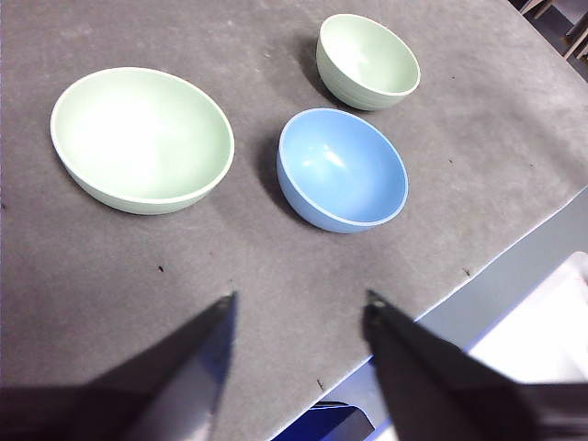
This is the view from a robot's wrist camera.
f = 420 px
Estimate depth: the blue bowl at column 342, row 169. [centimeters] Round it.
46 cm
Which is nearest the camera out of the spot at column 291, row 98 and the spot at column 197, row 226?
The spot at column 197, row 226
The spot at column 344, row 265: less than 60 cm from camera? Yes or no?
Yes
